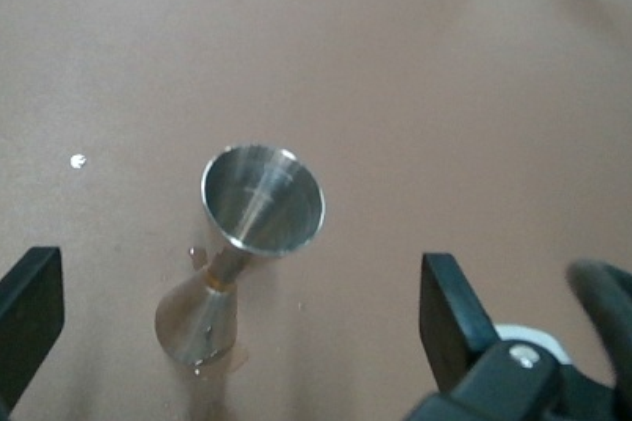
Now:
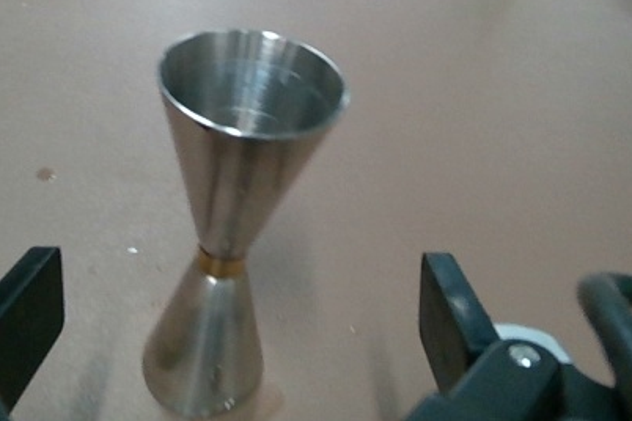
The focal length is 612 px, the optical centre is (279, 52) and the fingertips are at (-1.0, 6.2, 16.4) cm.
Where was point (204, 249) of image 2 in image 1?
[209, 269]
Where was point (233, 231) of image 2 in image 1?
[235, 276]
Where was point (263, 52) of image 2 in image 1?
[276, 160]
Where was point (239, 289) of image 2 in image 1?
[230, 294]
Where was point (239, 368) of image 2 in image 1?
[223, 335]
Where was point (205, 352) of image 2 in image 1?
[200, 327]
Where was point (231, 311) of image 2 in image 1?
[223, 306]
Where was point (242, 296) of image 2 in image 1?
[231, 297]
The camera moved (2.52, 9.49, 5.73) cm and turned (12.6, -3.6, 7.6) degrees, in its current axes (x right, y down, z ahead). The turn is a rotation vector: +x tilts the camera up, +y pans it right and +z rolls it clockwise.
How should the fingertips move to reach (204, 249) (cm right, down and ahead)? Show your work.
Same point in image 1: (209, 269)
Lens distortion: small
Without the rotation = (209, 269) rotated by (-12.6, 3.6, -7.6) degrees = (284, 441)
Parallax in y = 441 - 249 = 192 px
Pixels from centre = 441 - 52 = 389 px
Depth = (focal length · move down - pixels from centre · move ahead) / parallax = (612 · 9.49 - 389 · 5.73) / 192 = (5807.88 - 2228.97) / 192 = 3578.91 / 192 = 18.6 cm
Right of the camera = (x - centre x) · depth / focal length = (204 - 279) · 18.6 / 612 = -2.3 cm
Down from the camera = (y - centre y) · depth / focal length = (249 - 52) · 18.6 / 612 = 6.0 cm
From the fingertips = (right, down, depth) - fingertips = (-2.3, 6.0, 18.6) - (-1.0, 6.2, 16.4) = (-1.3, -0.2, 2.2) cm
Is that point where the fingertips would close? no
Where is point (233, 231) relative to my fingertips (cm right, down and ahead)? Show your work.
Same point in image 1: (235, 276)
Lens distortion: small
Without the rotation = (235, 276) rotated by (-12.6, 3.6, -7.6) degrees = (314, 446)
Parallax in y = 446 - 231 = 215 px
Pixels from centre = 446 - 52 = 394 px
Depth = (focal length · move down - pixels from centre · move ahead) / parallax = (612 · 9.49 - 394 · 5.73) / 215 = (5807.88 - 2257.62) / 215 = 3550.26 / 215 = 16.5 cm
Right of the camera = (x - centre x) · depth / focal length = (233 - 279) · 16.5 / 612 = -1.2 cm
Down from the camera = (y - centre y) · depth / focal length = (231 - 52) · 16.5 / 612 = 4.8 cm
From the fingertips = (right, down, depth) - fingertips = (-1.2, 4.8, 16.5) - (-1.0, 6.2, 16.4) = (-0.2, -1.4, 0.1) cm
Is that point where the fingertips would close? maybe
